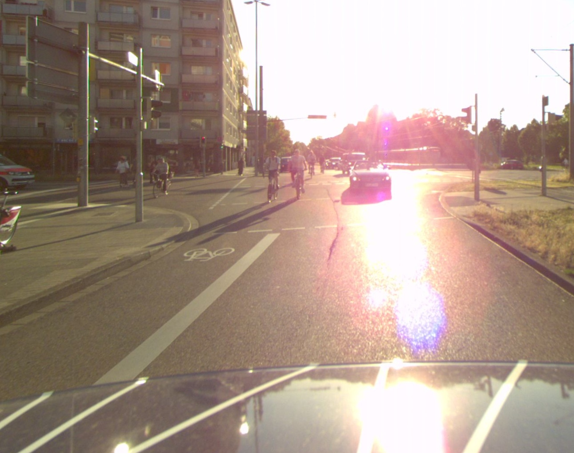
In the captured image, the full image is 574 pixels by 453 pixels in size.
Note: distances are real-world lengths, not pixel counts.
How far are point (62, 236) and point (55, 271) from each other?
13.7ft

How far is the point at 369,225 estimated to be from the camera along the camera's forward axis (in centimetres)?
967

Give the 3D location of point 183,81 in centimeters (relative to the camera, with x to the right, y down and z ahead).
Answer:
(-988, -1473, 4279)

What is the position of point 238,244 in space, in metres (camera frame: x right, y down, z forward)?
(-0.81, 0.32, 8.64)

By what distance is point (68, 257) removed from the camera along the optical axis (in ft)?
27.2

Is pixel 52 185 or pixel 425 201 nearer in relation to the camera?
pixel 425 201

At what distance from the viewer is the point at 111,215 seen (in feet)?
47.1

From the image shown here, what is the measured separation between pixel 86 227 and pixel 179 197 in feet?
23.0

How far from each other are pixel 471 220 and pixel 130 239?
7.64m

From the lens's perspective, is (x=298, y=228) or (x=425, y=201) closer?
(x=298, y=228)

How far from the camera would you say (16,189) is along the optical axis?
2623 cm

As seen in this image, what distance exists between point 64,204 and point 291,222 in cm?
1153

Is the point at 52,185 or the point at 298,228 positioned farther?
the point at 52,185

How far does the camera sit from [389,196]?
15.8 meters

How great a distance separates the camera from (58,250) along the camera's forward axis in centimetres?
915

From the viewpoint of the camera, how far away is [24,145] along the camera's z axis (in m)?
44.6

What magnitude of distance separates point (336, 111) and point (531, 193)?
104 ft

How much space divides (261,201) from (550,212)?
398 inches

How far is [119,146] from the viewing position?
1857 inches

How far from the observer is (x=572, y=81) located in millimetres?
17046

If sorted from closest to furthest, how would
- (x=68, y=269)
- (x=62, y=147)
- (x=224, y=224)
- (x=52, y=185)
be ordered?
(x=68, y=269) → (x=224, y=224) → (x=52, y=185) → (x=62, y=147)

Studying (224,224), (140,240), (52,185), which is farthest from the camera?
(52,185)

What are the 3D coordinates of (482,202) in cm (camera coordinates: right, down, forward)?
(648, -68, 1236)
